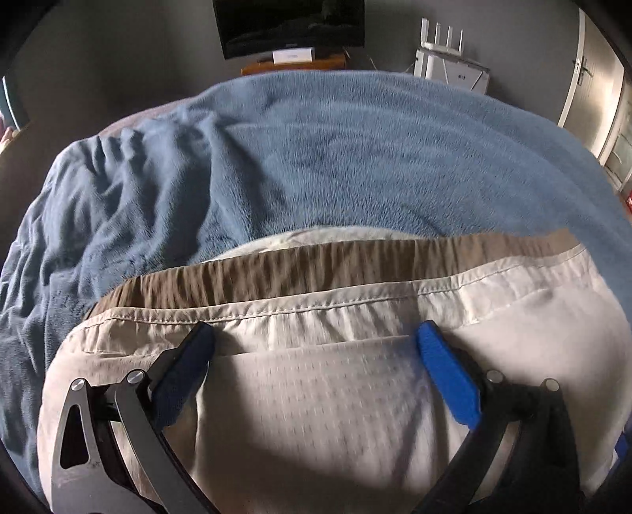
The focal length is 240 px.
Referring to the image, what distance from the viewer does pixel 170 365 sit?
0.235 ft

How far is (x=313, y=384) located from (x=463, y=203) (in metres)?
0.218

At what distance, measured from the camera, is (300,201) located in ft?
0.715

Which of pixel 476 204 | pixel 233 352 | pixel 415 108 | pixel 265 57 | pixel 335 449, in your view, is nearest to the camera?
pixel 335 449

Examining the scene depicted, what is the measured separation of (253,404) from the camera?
0.299 ft

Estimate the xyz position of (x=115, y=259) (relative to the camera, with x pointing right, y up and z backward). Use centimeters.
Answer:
(-20.0, 0.0, -18.1)

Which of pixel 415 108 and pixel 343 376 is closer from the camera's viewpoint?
pixel 343 376

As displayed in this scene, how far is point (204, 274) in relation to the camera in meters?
0.121

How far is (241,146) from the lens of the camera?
0.266 m

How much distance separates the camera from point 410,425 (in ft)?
0.272

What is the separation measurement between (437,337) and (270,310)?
3.06 inches

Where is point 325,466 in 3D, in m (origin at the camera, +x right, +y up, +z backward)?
(0.004, -0.086, -0.074)

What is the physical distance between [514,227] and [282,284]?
0.238m

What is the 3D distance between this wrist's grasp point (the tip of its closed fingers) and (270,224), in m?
0.099

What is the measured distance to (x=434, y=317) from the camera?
117 mm

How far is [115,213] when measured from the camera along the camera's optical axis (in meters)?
0.211

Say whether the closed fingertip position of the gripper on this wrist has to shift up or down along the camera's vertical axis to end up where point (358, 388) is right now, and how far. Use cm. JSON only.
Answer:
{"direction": "down", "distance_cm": 2.0}

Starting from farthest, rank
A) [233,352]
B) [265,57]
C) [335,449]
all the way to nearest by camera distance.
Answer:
[265,57], [233,352], [335,449]

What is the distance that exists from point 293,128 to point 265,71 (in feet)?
2.802

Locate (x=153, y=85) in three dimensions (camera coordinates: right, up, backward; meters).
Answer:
(-0.958, 1.016, -0.904)

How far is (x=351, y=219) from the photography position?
0.205 meters

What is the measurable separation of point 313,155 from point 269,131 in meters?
0.078

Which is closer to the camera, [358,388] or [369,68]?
[358,388]

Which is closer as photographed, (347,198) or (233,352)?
(233,352)

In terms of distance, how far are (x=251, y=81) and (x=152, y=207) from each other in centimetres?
25.5

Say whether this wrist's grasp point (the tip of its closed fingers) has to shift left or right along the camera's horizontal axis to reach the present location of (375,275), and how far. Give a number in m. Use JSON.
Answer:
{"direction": "right", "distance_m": 0.030}

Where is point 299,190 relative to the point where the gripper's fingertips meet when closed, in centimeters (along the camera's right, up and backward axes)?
(-1.6, 10.1, -9.6)
